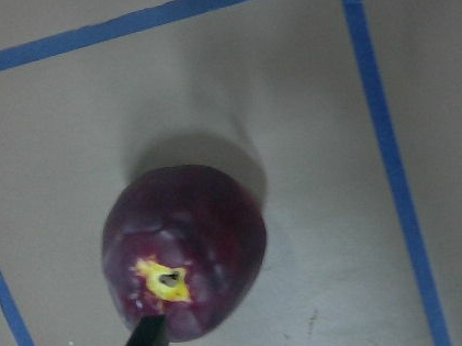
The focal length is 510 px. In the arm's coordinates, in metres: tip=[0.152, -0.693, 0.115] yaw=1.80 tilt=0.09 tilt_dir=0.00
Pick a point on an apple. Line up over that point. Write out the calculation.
Apple: pixel (183, 237)
Going straight down, the gripper lands at: (309, 203)
Error right in the picture ~ -0.053 m
Error up in the picture ~ 0.009 m, ignoring height (the point only appears below the landing spot because of the viewpoint)
Picture right, in the arm's axes = (cos(yaw), sin(yaw)) = (cos(1.80), sin(1.80)) = (-0.227, 0.974)
Picture up, in the arm's axes = (-sin(yaw), cos(yaw)) = (-0.974, -0.227)
Move = error right * picture right + error up * picture up = -0.053 * (-0.227, 0.974) + 0.009 * (-0.974, -0.227) = (0.003, -0.054) m
New position = tip + move = (0.152, -0.693) + (0.003, -0.054) = (0.155, -0.747) m
Length of the move = sqrt(0.003**2 + (-0.054)**2) = 0.054 m
Lined up to begin with (within 0.02 m)? 0.054 >= 0.02, so no
